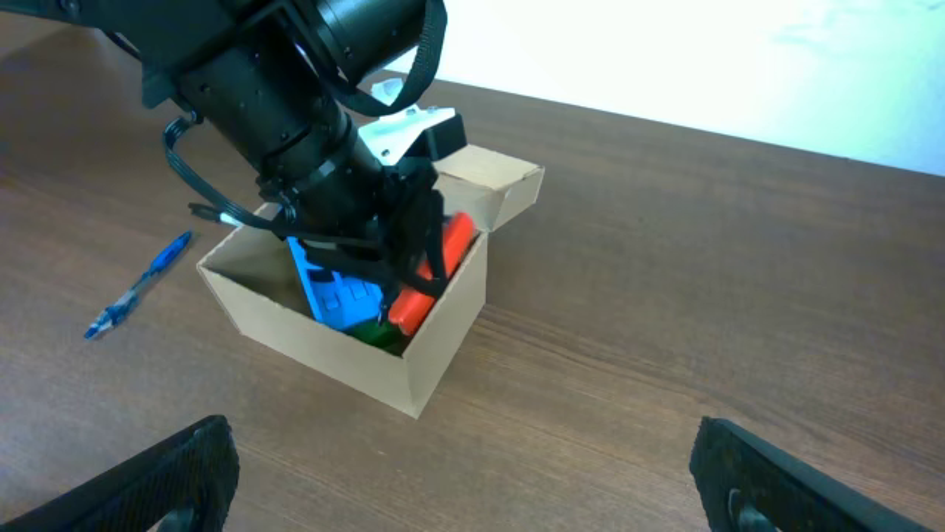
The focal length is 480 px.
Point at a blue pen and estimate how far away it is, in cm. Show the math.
Location: (115, 312)
Edge pixels: (91, 337), (189, 239)
Size in pixels = sqrt((189 - 91)^2 + (337 - 239)^2) = 139 px
Real size: about 13.2 cm
Distance from the camera = focal length * real size / size in pixels = 480 * 13.2 / 139 = 45.6 cm
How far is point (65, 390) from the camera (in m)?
0.415
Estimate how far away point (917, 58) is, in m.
0.530
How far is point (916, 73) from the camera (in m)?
0.538
